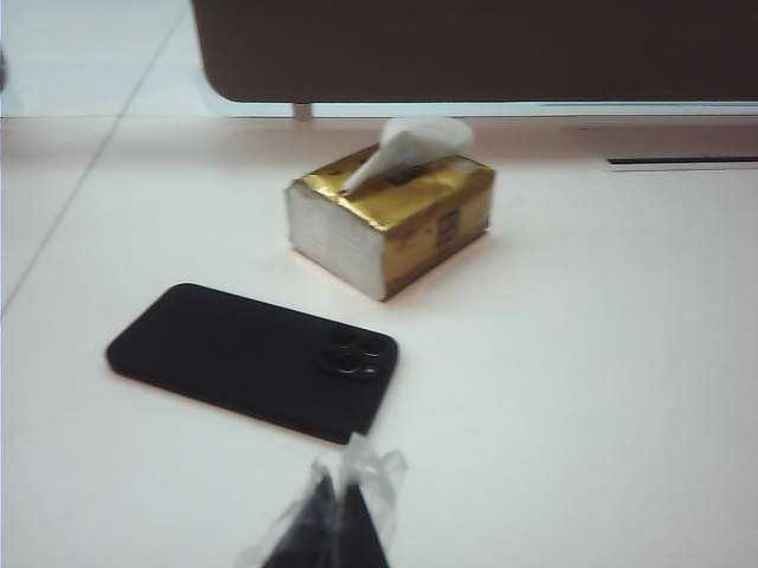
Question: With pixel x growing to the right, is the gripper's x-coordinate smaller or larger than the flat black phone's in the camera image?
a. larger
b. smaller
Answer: a

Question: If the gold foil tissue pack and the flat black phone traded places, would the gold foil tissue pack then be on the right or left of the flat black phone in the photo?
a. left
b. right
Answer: a

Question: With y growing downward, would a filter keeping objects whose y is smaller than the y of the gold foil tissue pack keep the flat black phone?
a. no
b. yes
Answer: a

